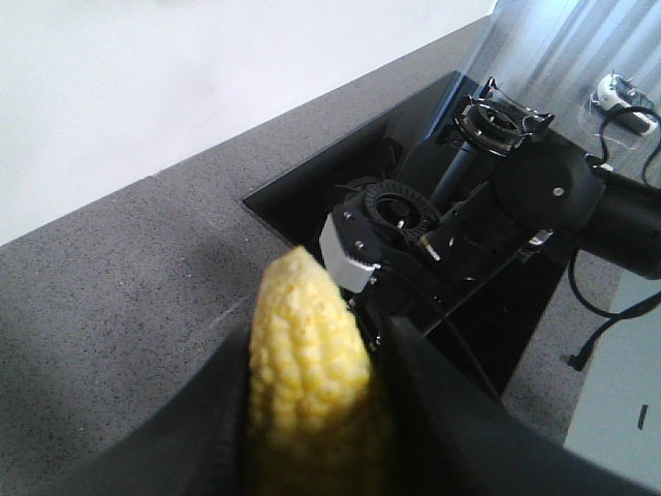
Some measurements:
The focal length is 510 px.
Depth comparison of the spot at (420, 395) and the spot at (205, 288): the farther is the spot at (205, 288).
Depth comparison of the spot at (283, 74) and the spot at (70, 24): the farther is the spot at (283, 74).
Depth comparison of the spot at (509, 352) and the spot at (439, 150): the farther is the spot at (439, 150).
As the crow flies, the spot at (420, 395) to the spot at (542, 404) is 61.0 centimetres.
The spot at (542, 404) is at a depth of 60.7 centimetres.
